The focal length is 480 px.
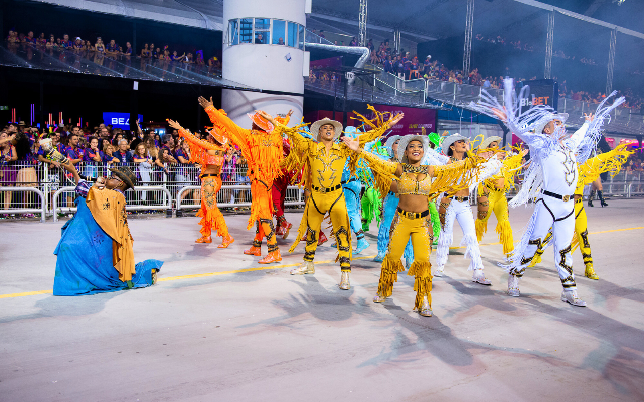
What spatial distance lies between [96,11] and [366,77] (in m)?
10.5

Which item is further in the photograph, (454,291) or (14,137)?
(14,137)

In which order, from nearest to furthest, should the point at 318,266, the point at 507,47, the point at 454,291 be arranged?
the point at 454,291
the point at 318,266
the point at 507,47

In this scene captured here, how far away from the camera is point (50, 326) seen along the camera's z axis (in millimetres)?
4223

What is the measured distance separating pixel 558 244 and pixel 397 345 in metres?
2.59

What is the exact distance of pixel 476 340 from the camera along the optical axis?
4246 millimetres

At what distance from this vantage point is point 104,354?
370 centimetres

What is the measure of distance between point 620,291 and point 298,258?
443 centimetres

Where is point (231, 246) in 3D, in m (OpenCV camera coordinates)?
(-1.53, 0.77, 8.14)

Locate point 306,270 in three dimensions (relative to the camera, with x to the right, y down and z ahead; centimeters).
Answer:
(-21, 92, 640)

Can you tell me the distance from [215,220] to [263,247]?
95 centimetres

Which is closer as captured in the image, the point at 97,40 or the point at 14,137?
the point at 14,137

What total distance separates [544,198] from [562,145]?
0.65 metres

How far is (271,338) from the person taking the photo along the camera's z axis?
4129 millimetres

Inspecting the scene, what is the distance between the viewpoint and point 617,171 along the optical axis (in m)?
6.61

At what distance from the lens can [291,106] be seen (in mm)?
16984

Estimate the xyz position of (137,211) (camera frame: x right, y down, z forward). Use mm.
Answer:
(-4300, 241, 11195)

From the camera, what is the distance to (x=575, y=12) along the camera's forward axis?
29797 mm

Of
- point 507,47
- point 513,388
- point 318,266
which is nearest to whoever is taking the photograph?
point 513,388

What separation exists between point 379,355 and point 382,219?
11.1 ft

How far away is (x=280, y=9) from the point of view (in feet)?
52.8

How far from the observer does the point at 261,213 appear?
22.6 ft

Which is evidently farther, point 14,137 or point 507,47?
point 507,47
